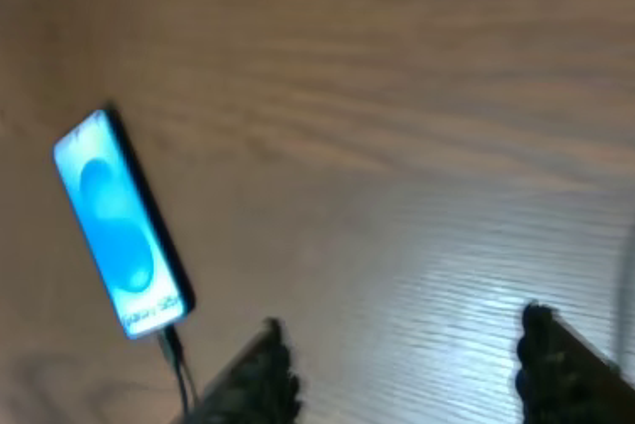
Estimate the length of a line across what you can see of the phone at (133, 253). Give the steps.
Physical span ≈ 15.8 cm
Endpoints: (80, 124), (164, 327)
Apparent span = sqrt((164 - 80)^2 + (327 - 124)^2) = 220 px
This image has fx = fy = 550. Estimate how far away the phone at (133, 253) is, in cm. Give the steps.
Distance = focal length * physical span / apparent span = 550 * 15.8 / 220 = 39.5 cm
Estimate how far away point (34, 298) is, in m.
0.465
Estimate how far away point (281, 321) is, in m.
0.350
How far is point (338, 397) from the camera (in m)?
0.338
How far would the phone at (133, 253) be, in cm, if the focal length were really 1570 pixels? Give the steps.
Distance = focal length * physical span / apparent span = 1570 * 15.8 / 220 = 112.8 cm
